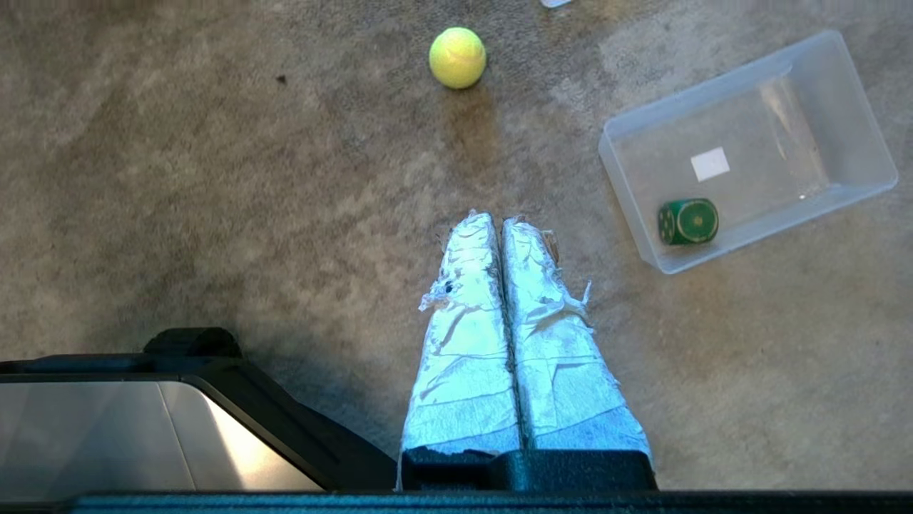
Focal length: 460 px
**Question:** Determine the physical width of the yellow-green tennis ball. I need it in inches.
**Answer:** 2.5 inches

